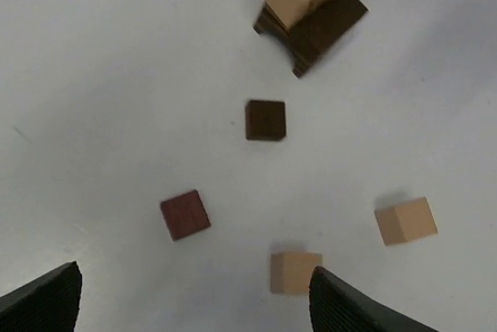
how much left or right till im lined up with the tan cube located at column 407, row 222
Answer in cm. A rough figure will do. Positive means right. 16
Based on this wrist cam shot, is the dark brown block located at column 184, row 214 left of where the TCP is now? Yes
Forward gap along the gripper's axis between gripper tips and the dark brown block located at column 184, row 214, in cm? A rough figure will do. 13
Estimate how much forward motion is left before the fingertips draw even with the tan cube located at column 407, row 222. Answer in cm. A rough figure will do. 13
